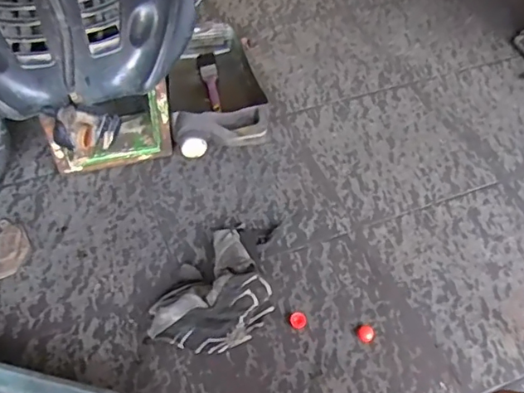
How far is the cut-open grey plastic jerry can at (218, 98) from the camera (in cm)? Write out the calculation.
Edge pixels: (201, 23), (201, 156)
True size: about 25.1 cm
Size in the image = 156 - 23 = 133 px
Focal length: about 530 px
Depth = focal length * true size / size in the image = 530 * 25.1 / 133 = 100.0 cm
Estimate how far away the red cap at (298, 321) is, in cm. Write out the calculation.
Edge pixels: (288, 320), (307, 320)
True size: about 2.6 cm
Size in the image = 307 - 288 = 19 px
Depth = focal length * true size / size in the image = 530 * 2.6 / 19 = 72.5 cm
